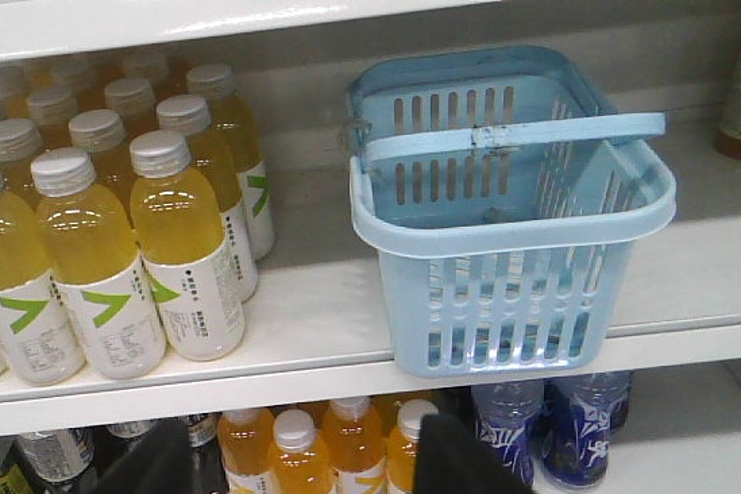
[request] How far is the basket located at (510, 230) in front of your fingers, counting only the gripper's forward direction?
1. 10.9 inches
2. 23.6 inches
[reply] 1
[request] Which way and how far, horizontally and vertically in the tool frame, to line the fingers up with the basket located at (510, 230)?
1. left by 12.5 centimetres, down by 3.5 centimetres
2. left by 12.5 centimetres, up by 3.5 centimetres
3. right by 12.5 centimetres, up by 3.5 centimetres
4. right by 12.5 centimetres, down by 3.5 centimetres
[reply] 4
